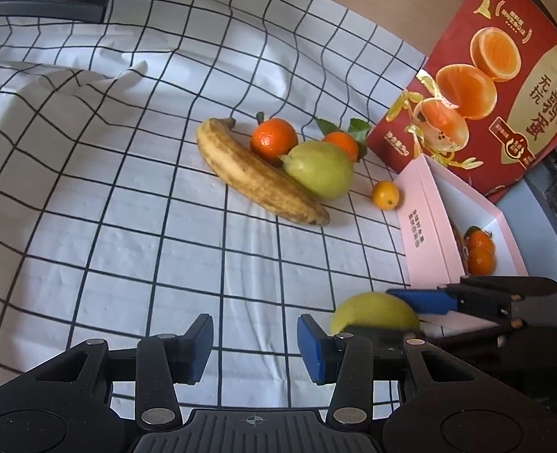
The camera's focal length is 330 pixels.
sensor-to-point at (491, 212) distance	42 centimetres
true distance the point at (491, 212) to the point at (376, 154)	20 centimetres
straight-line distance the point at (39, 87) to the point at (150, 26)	16 centimetres
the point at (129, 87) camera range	29 centimetres
